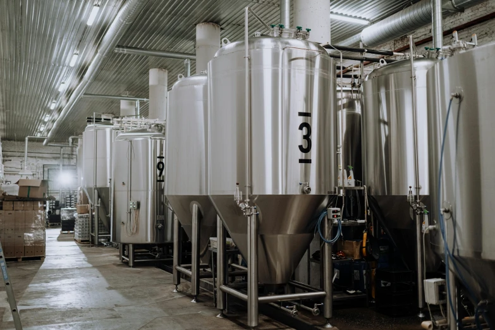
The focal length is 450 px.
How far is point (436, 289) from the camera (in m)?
2.994
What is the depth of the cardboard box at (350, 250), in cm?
544.1
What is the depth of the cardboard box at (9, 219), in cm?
907.8
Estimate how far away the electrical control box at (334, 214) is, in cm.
452.0
